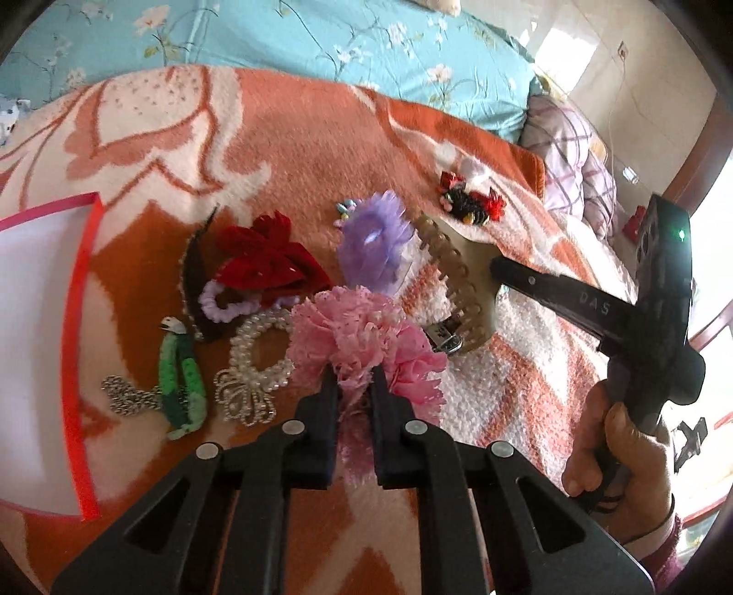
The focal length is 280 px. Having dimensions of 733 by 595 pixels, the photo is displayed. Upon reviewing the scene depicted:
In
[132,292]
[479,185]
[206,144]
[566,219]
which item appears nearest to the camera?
[132,292]

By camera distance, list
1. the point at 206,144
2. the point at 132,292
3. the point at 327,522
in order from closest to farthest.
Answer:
1. the point at 327,522
2. the point at 132,292
3. the point at 206,144

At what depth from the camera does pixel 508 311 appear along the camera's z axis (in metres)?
0.277

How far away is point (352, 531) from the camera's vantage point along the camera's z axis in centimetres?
12.7

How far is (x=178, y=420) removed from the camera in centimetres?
14.9

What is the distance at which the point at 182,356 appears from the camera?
0.177 meters

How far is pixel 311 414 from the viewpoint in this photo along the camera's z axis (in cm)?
8.6

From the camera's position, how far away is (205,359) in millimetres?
188

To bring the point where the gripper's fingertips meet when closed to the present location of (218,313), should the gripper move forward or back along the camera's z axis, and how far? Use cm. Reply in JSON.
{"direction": "forward", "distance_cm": 4.2}

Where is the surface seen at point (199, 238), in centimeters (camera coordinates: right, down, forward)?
(-14.9, -6.0, 24.3)

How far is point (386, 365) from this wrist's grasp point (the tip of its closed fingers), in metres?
0.023

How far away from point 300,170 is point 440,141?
1.055 ft

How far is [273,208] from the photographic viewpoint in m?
0.283

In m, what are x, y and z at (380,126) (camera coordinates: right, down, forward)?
(0.050, -0.301, 0.422)

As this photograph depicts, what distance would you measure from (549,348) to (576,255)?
33.1 centimetres

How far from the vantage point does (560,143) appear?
54.3 cm

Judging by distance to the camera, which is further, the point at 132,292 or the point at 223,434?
the point at 132,292

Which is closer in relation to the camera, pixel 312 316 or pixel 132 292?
pixel 312 316

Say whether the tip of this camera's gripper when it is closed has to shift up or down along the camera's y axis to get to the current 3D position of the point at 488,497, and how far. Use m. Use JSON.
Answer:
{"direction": "down", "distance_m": 0.018}

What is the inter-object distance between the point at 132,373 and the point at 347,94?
51.4 cm

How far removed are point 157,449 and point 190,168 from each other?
0.310 meters

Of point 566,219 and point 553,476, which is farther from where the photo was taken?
point 566,219

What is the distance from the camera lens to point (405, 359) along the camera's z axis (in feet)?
0.393

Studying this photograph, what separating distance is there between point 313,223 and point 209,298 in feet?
0.465

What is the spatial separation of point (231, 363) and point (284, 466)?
131 mm

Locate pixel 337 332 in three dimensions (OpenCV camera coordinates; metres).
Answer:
(-0.006, 0.014, 0.119)

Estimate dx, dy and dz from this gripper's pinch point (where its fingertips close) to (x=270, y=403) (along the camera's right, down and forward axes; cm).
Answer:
(-5.1, 3.1, 3.4)
